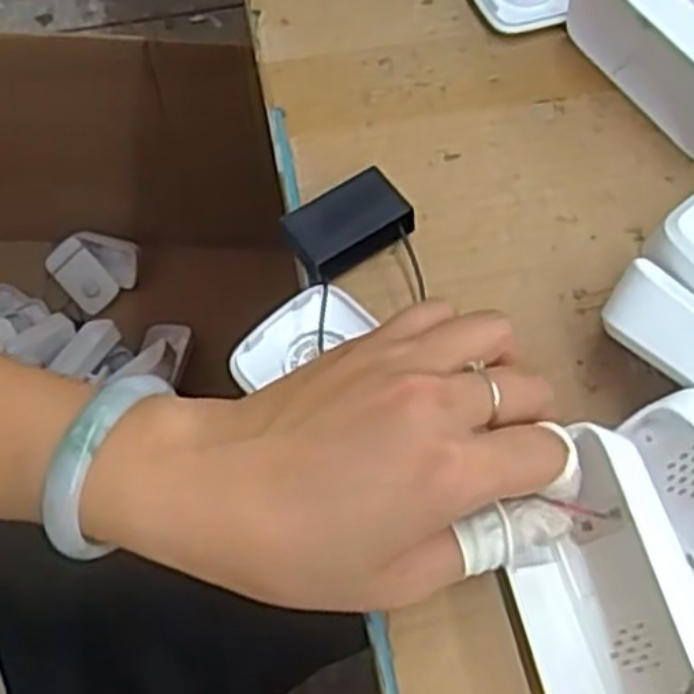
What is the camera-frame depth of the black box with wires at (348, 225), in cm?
38.2
